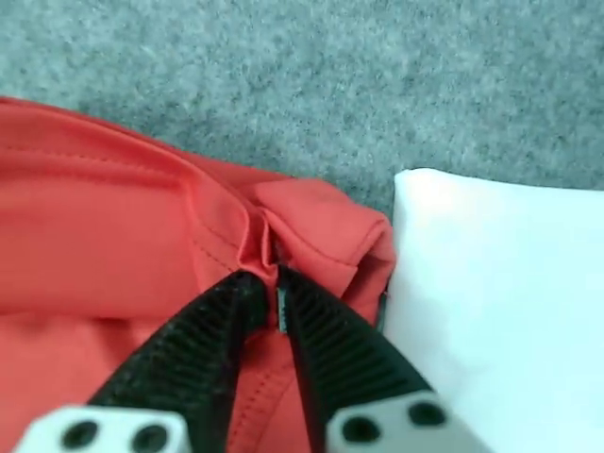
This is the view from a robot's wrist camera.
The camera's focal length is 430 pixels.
Question: Depth estimate for the spot at pixel (21,61), please. Report lengths in millimeters. Roughly is fine.
Answer: ~127 mm

Question: Tell me the distance from the viewpoint to the spot at pixel (42,191). Report lengths in millimeters. Roughly is fine.
Answer: ~121 mm

Question: In this picture, how far from the camera is the spot at pixel (427,308)? Report lengths in millimeters. Roughly is fine.
Answer: ~120 mm

Question: The spot at pixel (125,116) is how far from the camera? Report lengths in millimeters. Roughly is fine.
Answer: ~131 mm

Question: Please tell me the depth of the spot at pixel (540,183) as seen from the camera. Report lengths in millimeters. Roughly is fine.
Answer: ~140 mm

Question: the camera and the spot at pixel (407,417) less than 96 mm apart? (Y/N)
Answer: Y

Question: Based on this photo, what's the distance between the spot at pixel (407,417) and the spot at pixel (21,61)? Report lengths in millimeters. Roughly is fine.
Answer: ~140 mm

